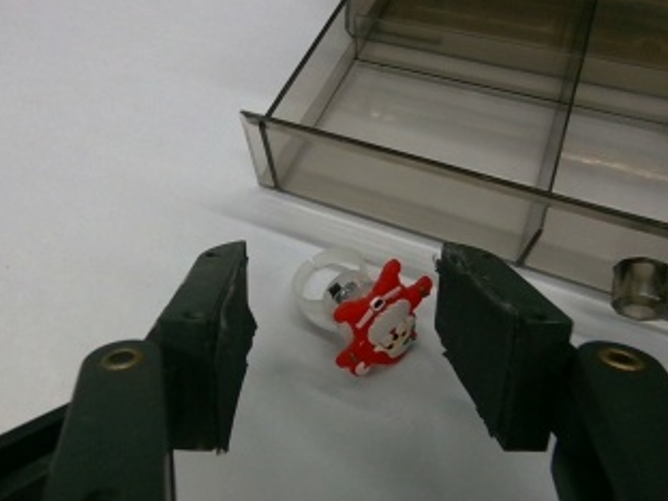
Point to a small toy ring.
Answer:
(375, 324)

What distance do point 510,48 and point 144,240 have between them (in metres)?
0.147

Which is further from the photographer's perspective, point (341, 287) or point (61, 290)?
point (61, 290)

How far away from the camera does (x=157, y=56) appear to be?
186mm

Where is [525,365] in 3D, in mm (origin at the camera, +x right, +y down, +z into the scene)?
(26, 16, 66)

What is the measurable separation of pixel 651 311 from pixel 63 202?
0.534ft

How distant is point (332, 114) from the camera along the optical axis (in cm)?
16.0

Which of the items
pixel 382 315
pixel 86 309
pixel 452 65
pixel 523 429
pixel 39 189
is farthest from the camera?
pixel 452 65

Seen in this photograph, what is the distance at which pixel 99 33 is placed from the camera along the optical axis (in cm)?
19.8

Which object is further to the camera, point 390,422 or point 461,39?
point 461,39

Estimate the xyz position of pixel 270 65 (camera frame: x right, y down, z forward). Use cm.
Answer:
(-2.5, -7.2, 18.0)

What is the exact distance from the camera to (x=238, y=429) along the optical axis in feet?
0.347

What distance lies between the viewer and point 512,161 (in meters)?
0.147

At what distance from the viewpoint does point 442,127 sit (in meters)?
0.155

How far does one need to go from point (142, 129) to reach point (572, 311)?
0.147 metres

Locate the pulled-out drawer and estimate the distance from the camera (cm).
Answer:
[450, 198], 11.3 cm

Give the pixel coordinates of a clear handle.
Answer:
(647, 287)

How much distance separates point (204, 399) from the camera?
63 millimetres

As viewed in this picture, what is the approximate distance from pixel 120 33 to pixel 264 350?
16.3 cm

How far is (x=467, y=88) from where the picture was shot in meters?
0.165
